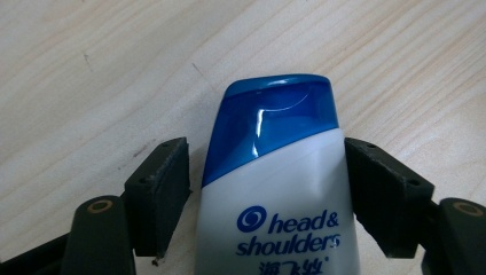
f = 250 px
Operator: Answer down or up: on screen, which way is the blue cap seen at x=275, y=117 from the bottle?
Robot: up
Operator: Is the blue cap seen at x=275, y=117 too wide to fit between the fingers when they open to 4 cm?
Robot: nope
